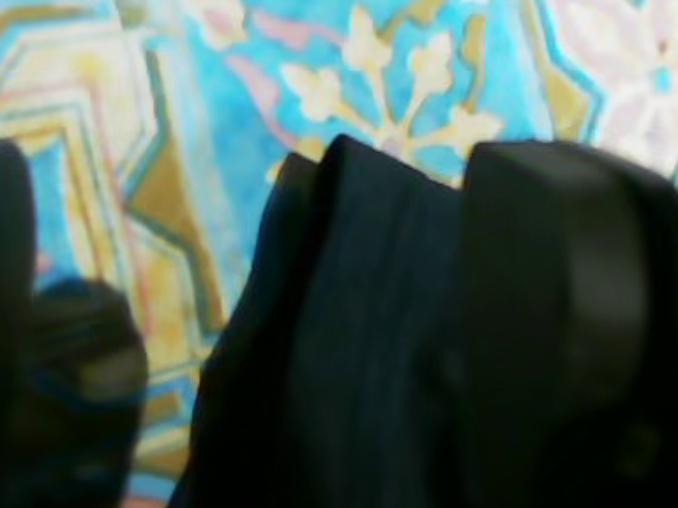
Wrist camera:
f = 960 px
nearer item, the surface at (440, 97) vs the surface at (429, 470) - The surface at (429, 470).
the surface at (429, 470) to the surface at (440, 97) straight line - 3.6 inches.
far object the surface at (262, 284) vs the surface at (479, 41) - The surface at (479, 41).
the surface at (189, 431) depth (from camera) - 6.9 inches.
